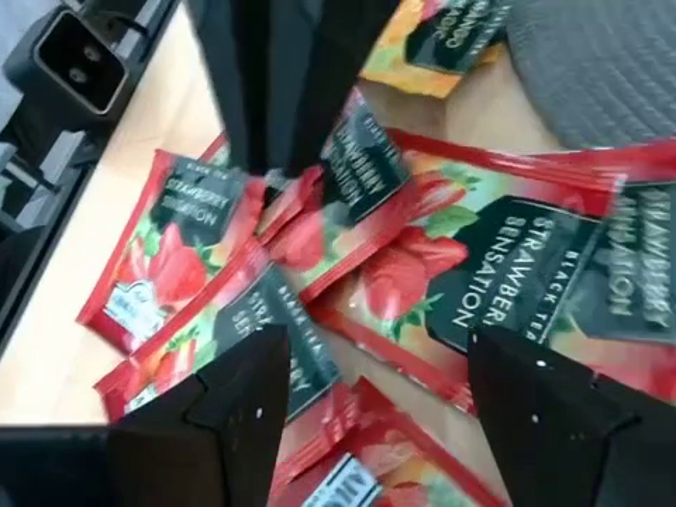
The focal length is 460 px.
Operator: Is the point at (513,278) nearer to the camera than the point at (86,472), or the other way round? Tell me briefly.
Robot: The point at (86,472) is closer.
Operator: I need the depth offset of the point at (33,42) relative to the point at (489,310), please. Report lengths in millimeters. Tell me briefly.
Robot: It's 113 millimetres farther away.
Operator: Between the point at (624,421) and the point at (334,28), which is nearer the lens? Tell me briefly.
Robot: It looks like the point at (624,421) is nearer.
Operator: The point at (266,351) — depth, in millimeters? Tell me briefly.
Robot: 86 millimetres or so.
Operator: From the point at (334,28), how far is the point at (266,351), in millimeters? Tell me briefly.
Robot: I get 67 millimetres.
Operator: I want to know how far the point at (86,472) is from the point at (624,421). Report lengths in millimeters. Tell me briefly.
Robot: 64 millimetres or so.
